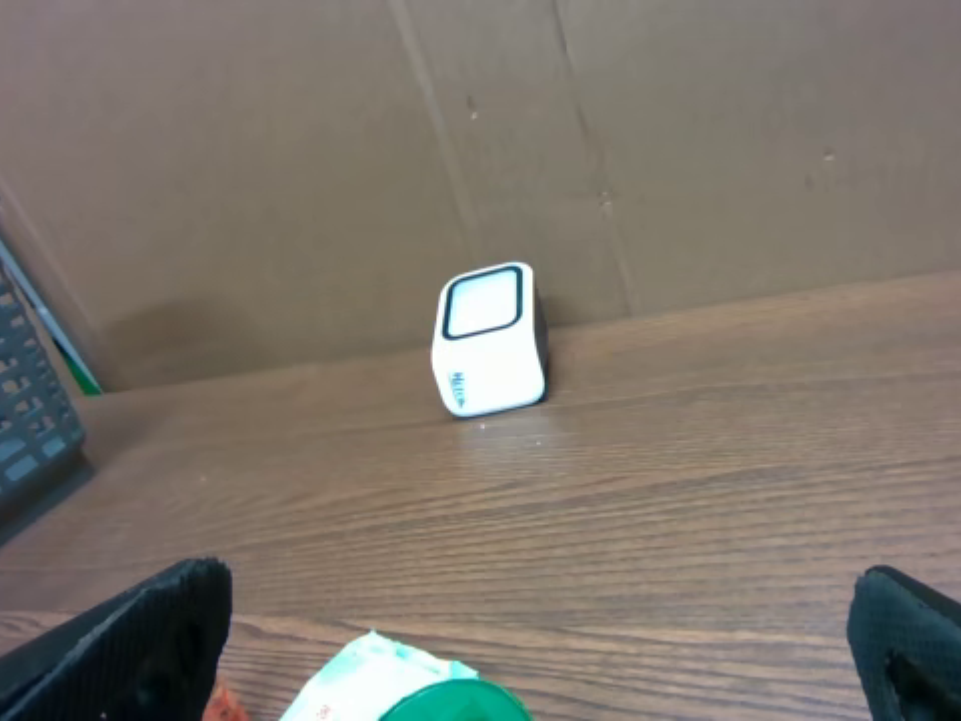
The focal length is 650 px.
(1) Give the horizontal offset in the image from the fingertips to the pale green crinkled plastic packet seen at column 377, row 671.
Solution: I'd say 0.075 m to the left.
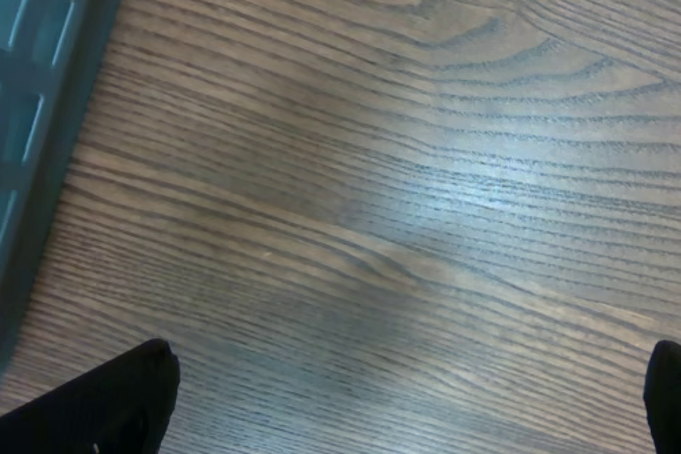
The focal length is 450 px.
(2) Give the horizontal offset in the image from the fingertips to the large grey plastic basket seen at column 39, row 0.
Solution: I'd say 0.120 m to the left.
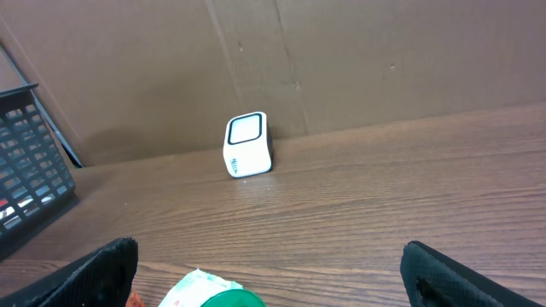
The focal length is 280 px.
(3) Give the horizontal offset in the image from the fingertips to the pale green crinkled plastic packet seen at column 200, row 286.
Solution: I'd say 0.074 m to the left.
